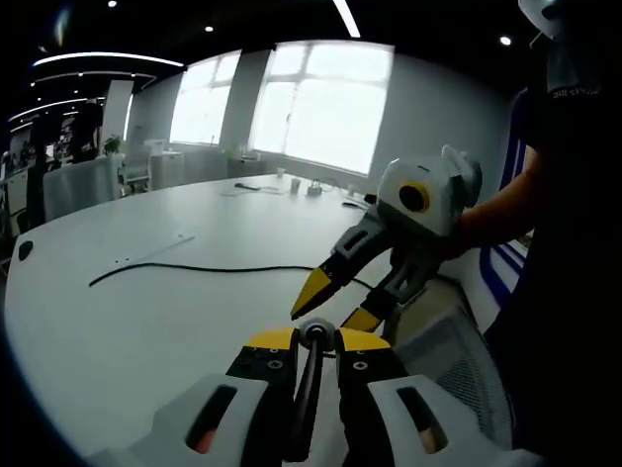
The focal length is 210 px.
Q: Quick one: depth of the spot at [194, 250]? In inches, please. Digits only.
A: 20.3
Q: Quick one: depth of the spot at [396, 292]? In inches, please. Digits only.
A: 6.1
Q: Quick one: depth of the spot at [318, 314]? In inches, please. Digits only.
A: 16.1
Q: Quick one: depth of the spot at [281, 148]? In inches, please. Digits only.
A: 106.5
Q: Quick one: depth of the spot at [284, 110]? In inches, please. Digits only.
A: 99.5
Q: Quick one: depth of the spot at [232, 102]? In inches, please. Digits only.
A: 108.1
